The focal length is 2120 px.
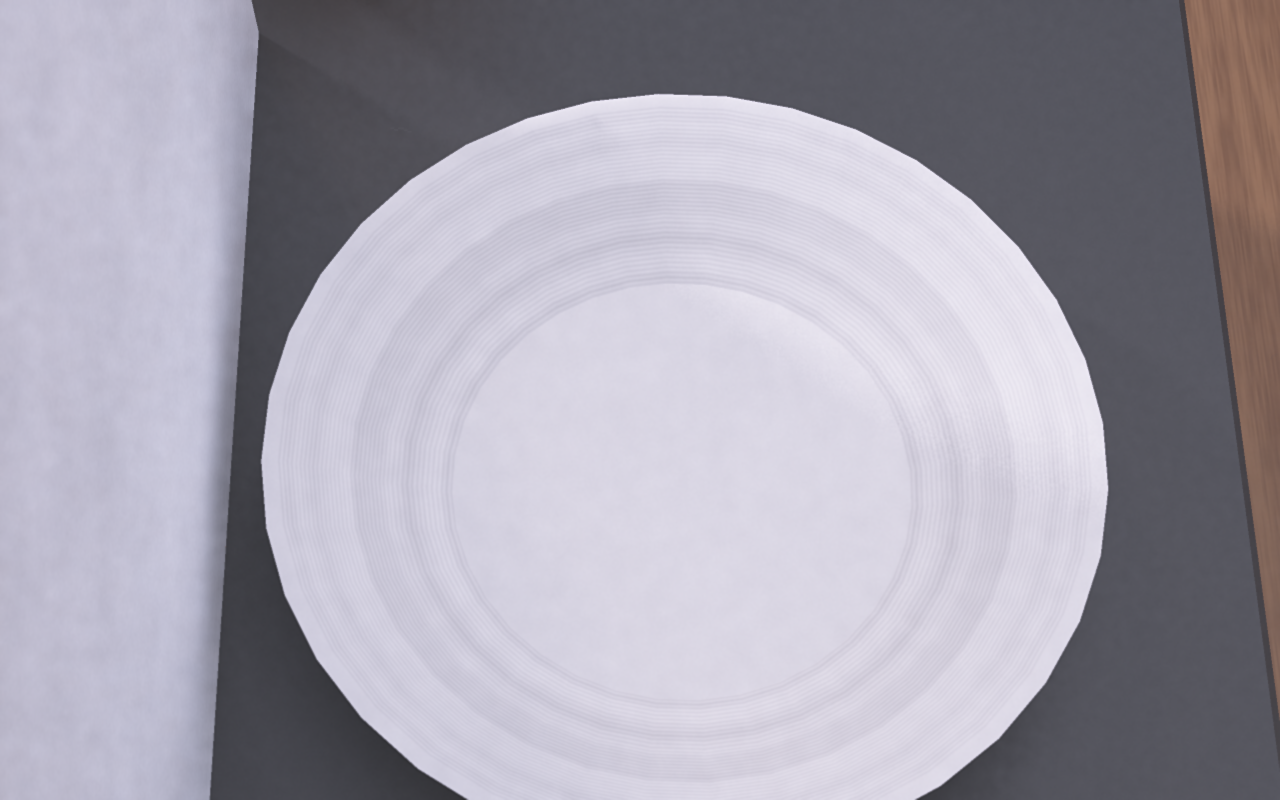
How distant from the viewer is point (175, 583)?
37.2 cm

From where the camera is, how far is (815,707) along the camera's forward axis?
15.95 inches

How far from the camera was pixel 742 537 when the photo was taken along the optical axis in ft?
1.396

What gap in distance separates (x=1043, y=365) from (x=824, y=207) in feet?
0.192

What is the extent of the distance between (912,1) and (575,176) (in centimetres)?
9.9

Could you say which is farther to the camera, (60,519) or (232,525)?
(232,525)

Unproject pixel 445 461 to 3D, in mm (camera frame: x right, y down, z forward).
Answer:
(-40, 12, 431)

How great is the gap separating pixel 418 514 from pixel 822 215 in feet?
0.350

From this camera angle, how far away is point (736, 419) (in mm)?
438

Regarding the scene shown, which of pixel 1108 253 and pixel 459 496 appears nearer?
pixel 459 496

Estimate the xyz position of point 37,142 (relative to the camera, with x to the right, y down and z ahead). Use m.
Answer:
(-0.080, -0.034, 0.280)

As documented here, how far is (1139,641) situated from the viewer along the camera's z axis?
0.422 meters

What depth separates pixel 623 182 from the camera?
451 millimetres

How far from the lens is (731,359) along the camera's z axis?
44.4cm

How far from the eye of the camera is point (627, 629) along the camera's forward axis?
416 millimetres

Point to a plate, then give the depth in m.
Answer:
(684, 463), 0.433 m

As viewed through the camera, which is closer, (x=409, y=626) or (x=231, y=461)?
(x=409, y=626)

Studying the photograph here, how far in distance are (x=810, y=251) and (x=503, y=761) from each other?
0.428ft
